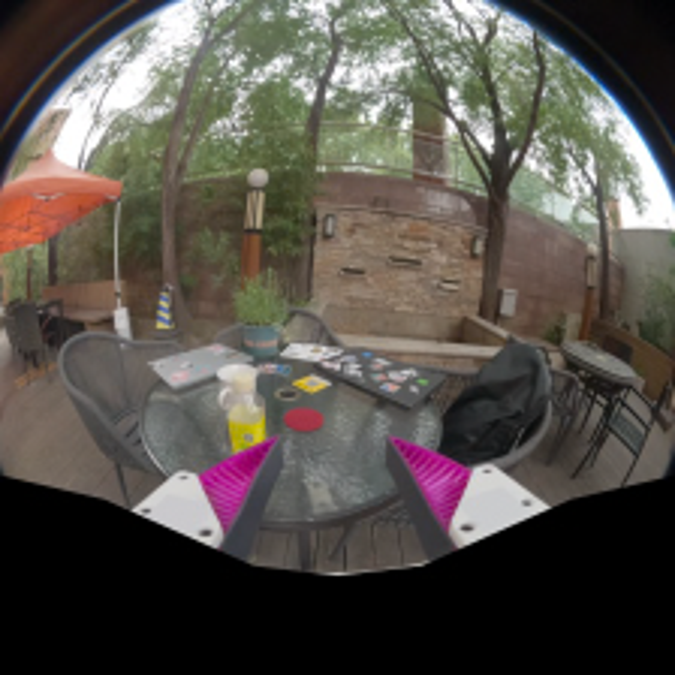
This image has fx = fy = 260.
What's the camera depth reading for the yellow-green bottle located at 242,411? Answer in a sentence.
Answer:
That's 0.38 m.
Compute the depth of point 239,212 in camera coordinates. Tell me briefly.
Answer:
Estimated at 2.98 m.
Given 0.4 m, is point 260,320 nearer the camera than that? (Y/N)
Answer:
N
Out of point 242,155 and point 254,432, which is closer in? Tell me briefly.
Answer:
Should be point 254,432.
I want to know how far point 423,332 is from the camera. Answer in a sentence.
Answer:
That's 3.76 m.
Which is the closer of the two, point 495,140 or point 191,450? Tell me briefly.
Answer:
Should be point 191,450.
